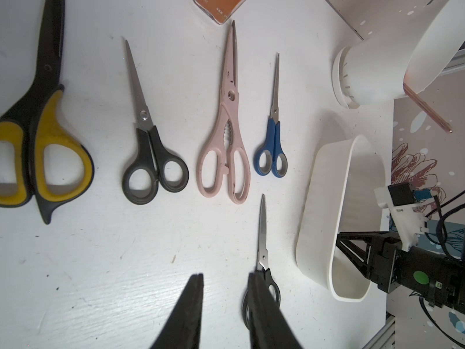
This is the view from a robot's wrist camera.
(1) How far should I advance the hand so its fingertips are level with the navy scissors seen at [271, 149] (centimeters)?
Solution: about 20.0 centimeters
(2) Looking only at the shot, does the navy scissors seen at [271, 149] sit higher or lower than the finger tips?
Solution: higher
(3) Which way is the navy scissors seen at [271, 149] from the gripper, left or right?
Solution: right
